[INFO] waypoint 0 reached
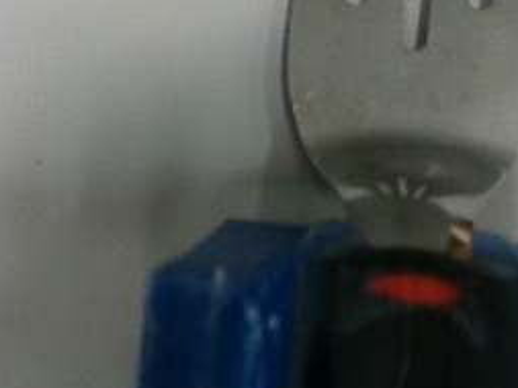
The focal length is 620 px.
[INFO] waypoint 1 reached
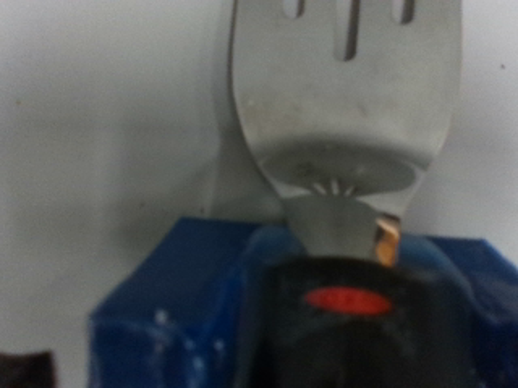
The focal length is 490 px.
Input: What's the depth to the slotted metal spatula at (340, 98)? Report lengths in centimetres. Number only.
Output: 9
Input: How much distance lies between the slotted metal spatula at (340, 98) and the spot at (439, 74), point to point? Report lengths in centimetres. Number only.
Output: 2
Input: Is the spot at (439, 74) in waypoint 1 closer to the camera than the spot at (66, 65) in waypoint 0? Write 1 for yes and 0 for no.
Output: 1
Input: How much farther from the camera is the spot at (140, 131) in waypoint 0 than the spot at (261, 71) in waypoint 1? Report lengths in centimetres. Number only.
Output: 2
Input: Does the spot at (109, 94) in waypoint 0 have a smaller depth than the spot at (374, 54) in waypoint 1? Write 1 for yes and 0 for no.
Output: 0
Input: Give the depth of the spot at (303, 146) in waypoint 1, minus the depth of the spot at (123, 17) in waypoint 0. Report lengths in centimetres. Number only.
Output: -3
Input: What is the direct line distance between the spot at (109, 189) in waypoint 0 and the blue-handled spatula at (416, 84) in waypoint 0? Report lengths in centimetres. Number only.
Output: 5
